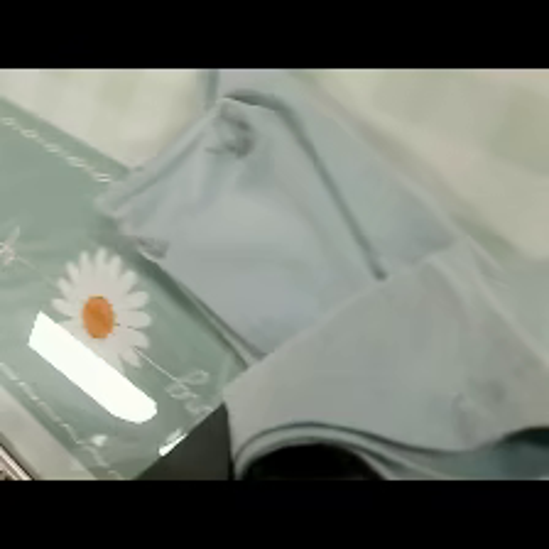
What's the depth of the surface at (155, 143) in this frame? No need to be exact.
Answer: approximately 0.47m
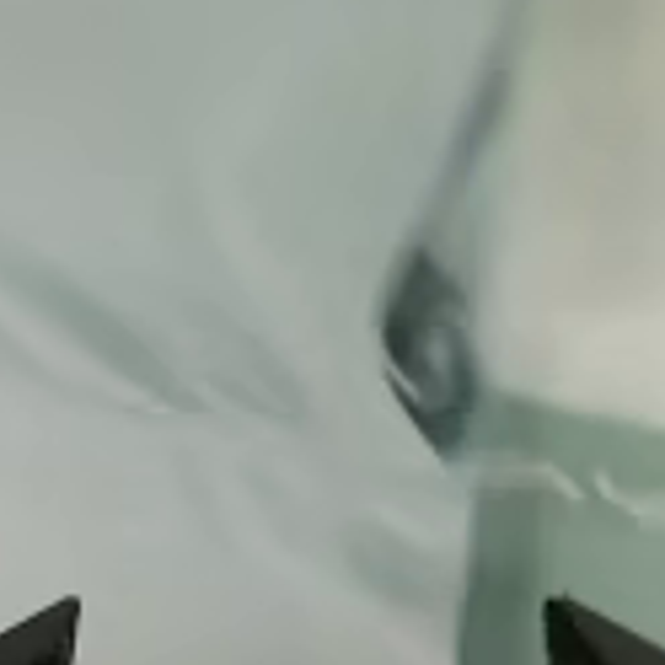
What's the depth of the surface at (394, 29) in this frame? No need to be exact.
Answer: approximately 0.21m
